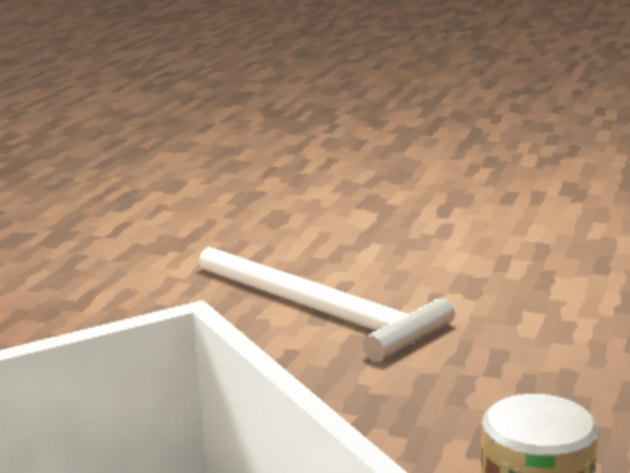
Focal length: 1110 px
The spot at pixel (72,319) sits 45.3 inches from the camera.
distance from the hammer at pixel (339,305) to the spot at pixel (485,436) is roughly 16.2 inches
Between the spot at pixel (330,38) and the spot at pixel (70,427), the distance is 72.7 inches.
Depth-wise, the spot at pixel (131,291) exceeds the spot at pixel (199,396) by 17.3 inches.
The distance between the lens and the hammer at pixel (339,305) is 44.1 inches.
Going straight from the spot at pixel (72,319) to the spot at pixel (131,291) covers 3.5 inches.
